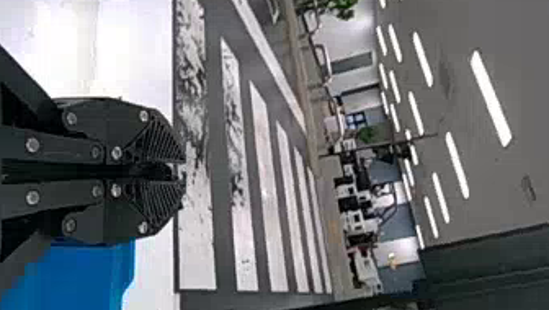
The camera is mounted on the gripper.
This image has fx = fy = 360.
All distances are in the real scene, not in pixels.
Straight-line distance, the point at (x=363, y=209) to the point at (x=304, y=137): 4.0 metres.
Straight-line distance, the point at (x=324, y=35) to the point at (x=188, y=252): 7.9 metres.
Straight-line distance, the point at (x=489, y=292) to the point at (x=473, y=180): 4.9 metres.
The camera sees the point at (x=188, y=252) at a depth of 2.0 metres.
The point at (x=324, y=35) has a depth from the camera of 8.9 metres.
